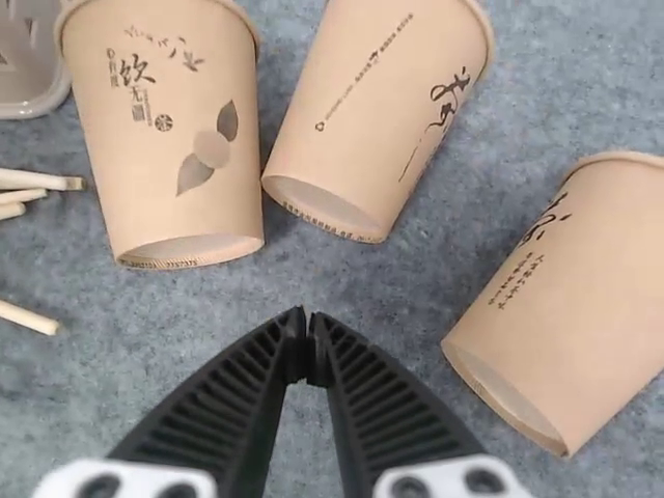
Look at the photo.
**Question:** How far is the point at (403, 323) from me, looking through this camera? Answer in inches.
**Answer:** 7.5 inches

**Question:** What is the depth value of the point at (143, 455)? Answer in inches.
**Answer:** 3.2 inches

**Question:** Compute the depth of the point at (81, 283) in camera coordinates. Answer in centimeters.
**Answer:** 18.8 centimeters

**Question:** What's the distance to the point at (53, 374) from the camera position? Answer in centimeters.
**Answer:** 17.7 centimeters

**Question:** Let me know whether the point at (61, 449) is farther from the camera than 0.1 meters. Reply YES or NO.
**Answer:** YES

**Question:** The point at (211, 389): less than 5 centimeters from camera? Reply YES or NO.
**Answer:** NO

